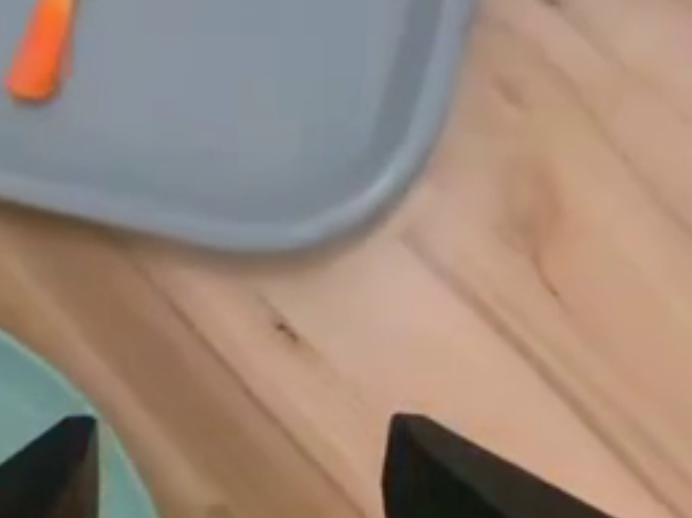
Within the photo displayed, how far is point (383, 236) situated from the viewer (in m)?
0.328

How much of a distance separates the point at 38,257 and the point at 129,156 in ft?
0.174

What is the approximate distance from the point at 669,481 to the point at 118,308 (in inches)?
7.83

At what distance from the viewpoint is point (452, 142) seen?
0.335 m

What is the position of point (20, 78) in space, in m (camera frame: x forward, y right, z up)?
(0.332, -0.129, 0.072)

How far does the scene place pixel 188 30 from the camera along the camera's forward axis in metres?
0.341

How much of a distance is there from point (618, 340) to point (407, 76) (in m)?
0.117

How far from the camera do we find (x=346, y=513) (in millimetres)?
307

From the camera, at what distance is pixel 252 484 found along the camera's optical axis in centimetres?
30.9

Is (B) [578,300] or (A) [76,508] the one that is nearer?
(A) [76,508]

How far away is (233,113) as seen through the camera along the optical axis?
13.15 inches

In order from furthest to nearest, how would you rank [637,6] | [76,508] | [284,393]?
[637,6] → [284,393] → [76,508]

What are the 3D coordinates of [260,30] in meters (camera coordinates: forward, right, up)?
(0.341, -0.034, 0.088)

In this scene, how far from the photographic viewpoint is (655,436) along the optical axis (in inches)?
12.40

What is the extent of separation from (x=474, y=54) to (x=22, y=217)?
0.182 metres

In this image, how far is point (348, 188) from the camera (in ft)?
1.037

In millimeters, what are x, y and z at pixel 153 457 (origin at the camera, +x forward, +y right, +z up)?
(310, -70, -73)

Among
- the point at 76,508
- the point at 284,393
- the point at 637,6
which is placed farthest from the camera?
the point at 637,6

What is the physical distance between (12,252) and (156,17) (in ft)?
0.359

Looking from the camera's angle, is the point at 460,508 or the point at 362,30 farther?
the point at 362,30

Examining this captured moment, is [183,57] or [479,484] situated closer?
[479,484]

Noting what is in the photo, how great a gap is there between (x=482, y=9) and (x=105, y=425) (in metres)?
0.207

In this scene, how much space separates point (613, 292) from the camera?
32.5 cm
